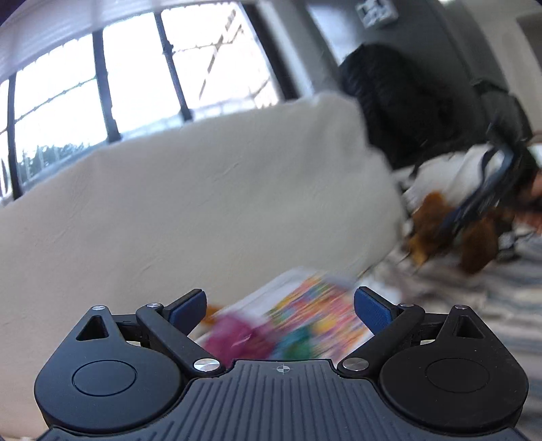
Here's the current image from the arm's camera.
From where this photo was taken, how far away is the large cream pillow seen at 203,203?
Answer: 46.7 centimetres
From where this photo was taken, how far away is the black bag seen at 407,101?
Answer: 61.0 centimetres
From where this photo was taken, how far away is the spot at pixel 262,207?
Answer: 50.3 centimetres
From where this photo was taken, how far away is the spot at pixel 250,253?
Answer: 47.4 centimetres
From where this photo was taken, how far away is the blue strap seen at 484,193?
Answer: 24.1 centimetres
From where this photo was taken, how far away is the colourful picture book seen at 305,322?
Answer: 26.0 centimetres
